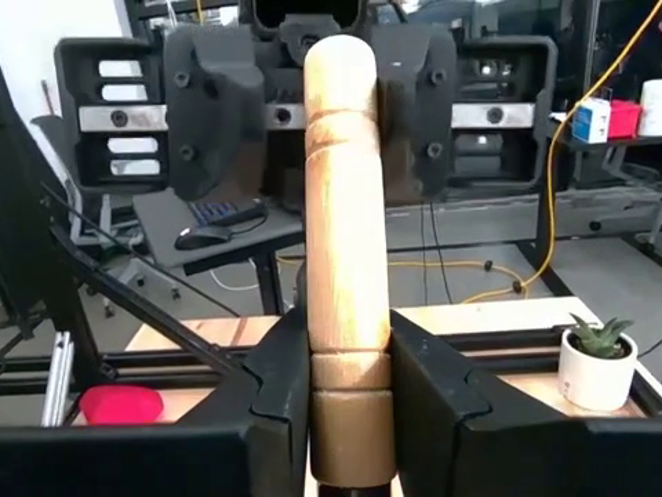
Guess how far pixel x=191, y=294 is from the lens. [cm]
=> That's 261.2 cm.
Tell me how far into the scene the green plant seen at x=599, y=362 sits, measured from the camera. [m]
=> The camera is 0.518 m from the green plant seen at x=599, y=362.
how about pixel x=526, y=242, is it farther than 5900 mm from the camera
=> No.
